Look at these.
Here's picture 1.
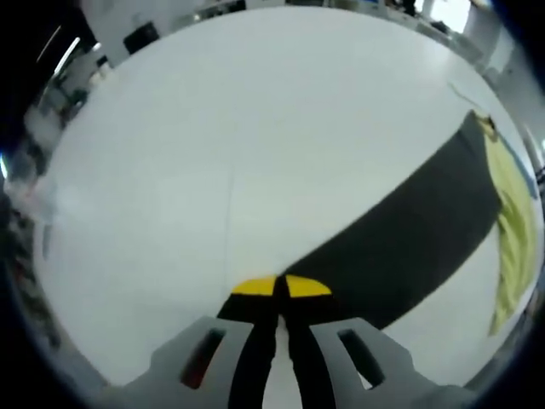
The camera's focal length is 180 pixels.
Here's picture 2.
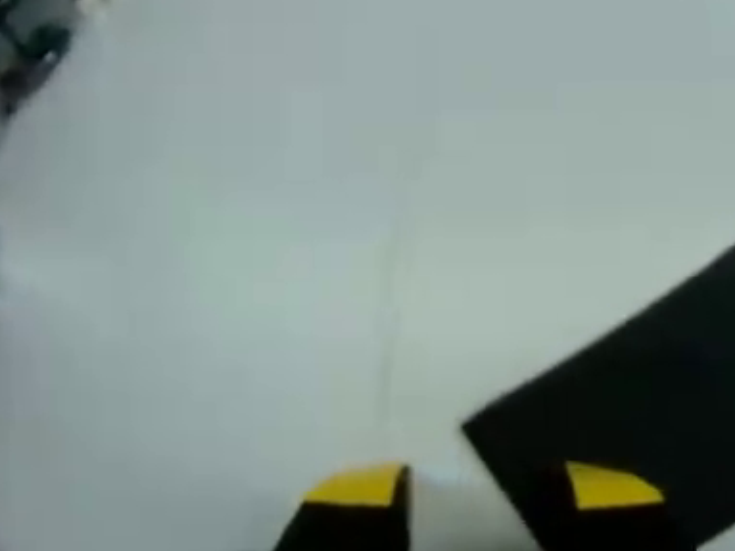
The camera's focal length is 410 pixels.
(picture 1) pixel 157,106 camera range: 8.0 inches
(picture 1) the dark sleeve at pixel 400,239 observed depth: 4.5 inches
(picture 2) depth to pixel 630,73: 6.1 inches
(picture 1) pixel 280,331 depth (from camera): 4.1 inches
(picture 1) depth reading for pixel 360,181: 5.5 inches
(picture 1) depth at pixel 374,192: 5.3 inches
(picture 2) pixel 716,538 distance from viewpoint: 3.1 inches
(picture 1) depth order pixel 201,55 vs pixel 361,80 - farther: pixel 201,55
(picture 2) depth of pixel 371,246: 6.5 inches
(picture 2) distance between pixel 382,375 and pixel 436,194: 2.9 inches
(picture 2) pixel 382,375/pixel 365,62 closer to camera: pixel 382,375
